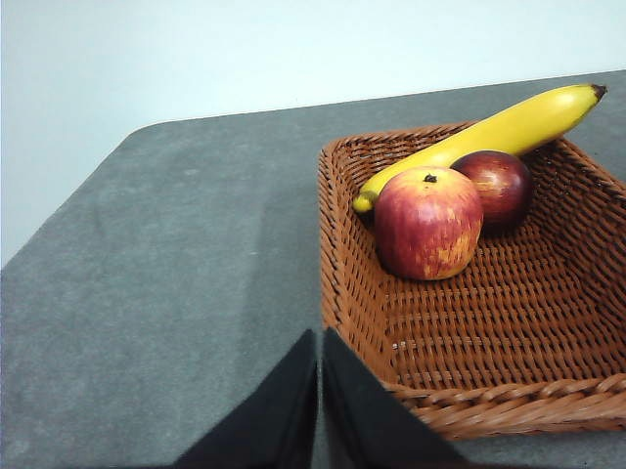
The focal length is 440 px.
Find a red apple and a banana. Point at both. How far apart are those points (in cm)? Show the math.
Red apple: pixel (428, 209), depth ≈ 26.7 cm
Banana: pixel (535, 121), depth ≈ 33.6 cm
Gap in the image plane ≈ 11.9 cm
Depth gap = 33.6 - 26.7 = 6.9 cm
Distance = √(gap in the image plane² + depth gap²) = √(11.9² + 6.9²) = 13.8 cm
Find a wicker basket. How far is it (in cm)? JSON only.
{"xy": [510, 346], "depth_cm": 25.2}
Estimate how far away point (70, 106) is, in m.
0.679
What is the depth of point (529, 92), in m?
0.649
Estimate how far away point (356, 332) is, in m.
0.214
